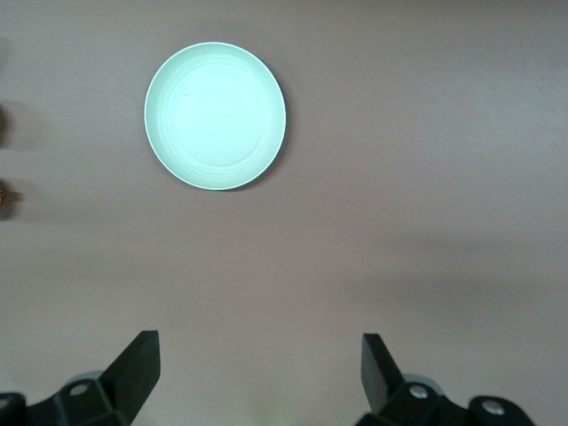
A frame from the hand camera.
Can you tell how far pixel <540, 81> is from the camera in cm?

52.8 cm

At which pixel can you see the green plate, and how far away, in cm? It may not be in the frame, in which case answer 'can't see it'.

<215, 116>, 56.3 cm

